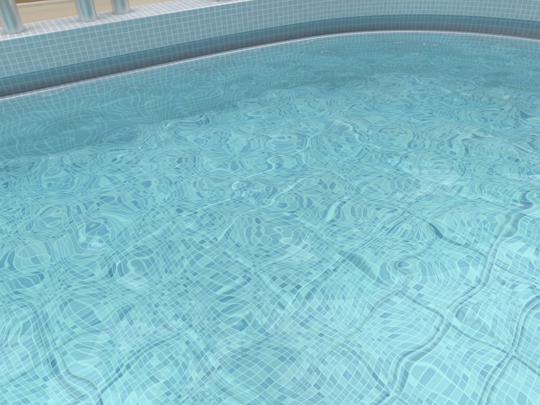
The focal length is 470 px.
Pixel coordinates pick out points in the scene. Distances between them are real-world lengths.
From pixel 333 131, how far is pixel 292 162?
349mm

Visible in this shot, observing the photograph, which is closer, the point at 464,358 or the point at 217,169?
the point at 464,358

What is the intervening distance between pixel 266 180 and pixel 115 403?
3.38ft

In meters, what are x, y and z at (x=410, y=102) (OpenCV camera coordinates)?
(0.74, -0.53, 2.47)

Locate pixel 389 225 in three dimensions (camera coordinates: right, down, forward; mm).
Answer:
(410, 79, 1607)

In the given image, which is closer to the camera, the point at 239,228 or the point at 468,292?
the point at 468,292

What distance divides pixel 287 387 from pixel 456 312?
0.51 metres

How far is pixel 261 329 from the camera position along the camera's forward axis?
1.26 metres

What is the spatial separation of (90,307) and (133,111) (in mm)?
1467

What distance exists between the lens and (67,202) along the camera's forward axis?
6.00ft

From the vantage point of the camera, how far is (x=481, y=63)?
9.56 ft

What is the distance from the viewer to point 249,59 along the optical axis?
10.5 ft

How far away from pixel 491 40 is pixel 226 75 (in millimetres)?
1902

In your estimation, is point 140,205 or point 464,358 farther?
point 140,205

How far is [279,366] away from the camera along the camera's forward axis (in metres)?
1.16

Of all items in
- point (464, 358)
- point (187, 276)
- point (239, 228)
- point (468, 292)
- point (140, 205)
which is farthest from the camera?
point (140, 205)

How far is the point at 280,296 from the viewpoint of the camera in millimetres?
1354

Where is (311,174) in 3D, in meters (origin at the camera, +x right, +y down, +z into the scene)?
(0.17, -0.11, 1.91)

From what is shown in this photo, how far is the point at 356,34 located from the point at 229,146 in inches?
77.7

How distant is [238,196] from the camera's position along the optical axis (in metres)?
1.80

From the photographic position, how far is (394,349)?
46.6 inches

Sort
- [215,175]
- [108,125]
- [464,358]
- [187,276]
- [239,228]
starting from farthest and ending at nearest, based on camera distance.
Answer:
1. [108,125]
2. [215,175]
3. [239,228]
4. [187,276]
5. [464,358]

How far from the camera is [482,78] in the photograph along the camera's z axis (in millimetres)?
2700
